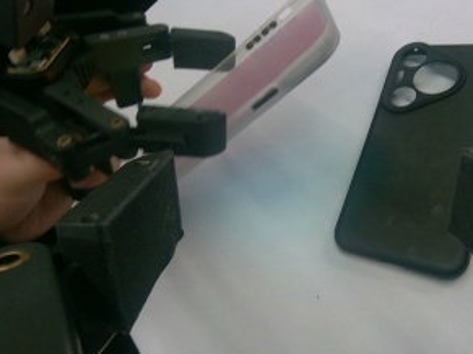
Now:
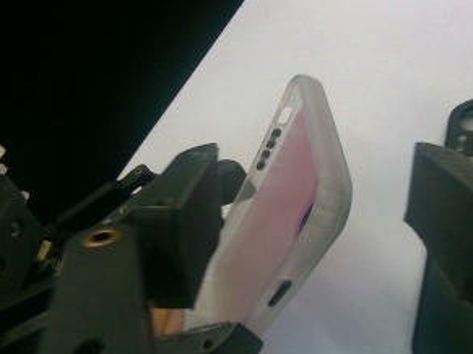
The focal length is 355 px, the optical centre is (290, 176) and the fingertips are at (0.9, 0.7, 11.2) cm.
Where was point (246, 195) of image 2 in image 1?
[225, 67]
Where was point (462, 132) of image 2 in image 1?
[402, 67]
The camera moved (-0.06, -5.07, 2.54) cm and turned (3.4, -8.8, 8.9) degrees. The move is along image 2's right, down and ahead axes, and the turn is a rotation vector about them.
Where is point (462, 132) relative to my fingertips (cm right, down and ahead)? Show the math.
Match in image 1: (402, 67)
Lens distortion: small
Without the rotation = (402, 67) rotated by (-3.4, 8.8, -8.9) degrees = (445, 63)
Disparity in y = 63 − 132 = -69 px
Pixels from centre = 63 − 176 = -113 px
Depth = (focal length × move down − pixels from centre × move ahead) ÷ disparity = (355 × (-5.07) − (-113) × 2.54) ÷ (-69) = (-1799.85 − (-287.02)) ÷ (-69) = -1512.83 ÷ (-69) = 21.9 cm
Right of the camera = (x − centre x) × depth ÷ focal length = (462 − 290) × 21.9 ÷ 355 = 10.6 cm
Down from the camera = (y − centre y) × depth ÷ focal length = (132 − 176) × 21.9 ÷ 355 = -2.7 cm
Offset = (right, down, depth) − fingertips = (10.6, -2.7, 21.9) − (0.9, 0.7, 11.2) = (9.7, -3.4, 10.7) cm
Is that point where the fingertips would close? no
